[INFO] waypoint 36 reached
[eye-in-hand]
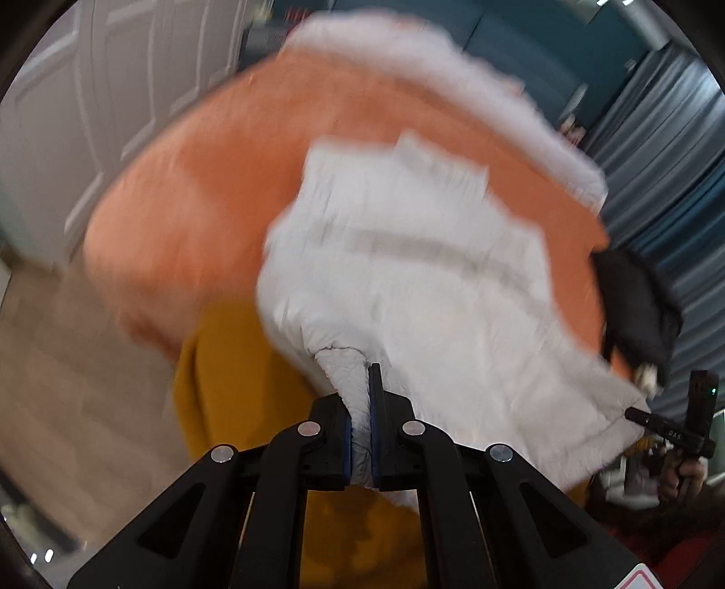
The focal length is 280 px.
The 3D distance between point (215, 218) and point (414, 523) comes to 0.477 metres.
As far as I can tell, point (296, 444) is 0.070 metres from the camera.
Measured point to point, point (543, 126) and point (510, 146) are 0.233 metres apart.
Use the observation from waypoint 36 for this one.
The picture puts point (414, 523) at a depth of 0.249 metres.
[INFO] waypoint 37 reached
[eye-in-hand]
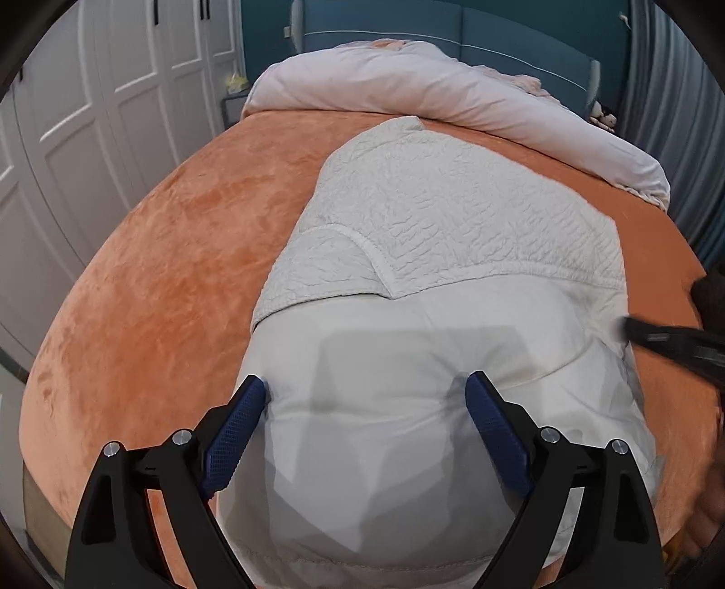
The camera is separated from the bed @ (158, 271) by 0.272 metres.
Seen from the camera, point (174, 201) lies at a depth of 0.369 metres.
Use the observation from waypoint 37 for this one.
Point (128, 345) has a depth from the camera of 0.209 metres.
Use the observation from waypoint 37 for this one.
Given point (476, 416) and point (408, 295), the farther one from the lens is point (408, 295).
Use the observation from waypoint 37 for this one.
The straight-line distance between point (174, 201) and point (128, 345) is 0.278 metres.
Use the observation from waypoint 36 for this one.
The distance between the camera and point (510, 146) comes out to 0.905 metres.
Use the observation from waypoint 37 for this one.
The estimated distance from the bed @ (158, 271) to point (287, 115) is 0.661 metres.
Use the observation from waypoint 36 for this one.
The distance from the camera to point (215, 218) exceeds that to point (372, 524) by 0.109 metres.
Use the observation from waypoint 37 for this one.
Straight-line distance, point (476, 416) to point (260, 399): 0.081 metres.
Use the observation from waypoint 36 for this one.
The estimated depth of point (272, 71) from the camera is 0.593 metres.
